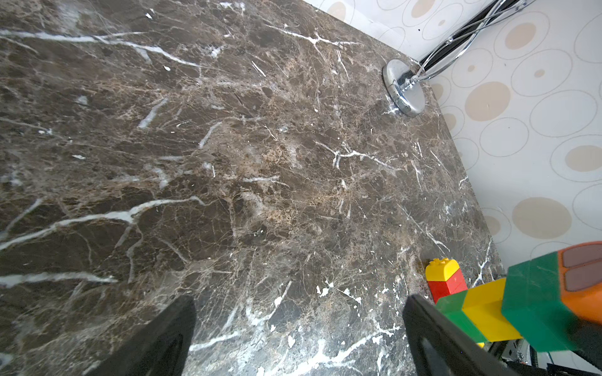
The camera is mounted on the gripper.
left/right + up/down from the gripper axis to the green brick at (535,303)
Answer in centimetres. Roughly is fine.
Right by 17 cm, down by 5 cm
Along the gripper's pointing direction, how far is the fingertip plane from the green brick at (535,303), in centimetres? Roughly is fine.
4 cm
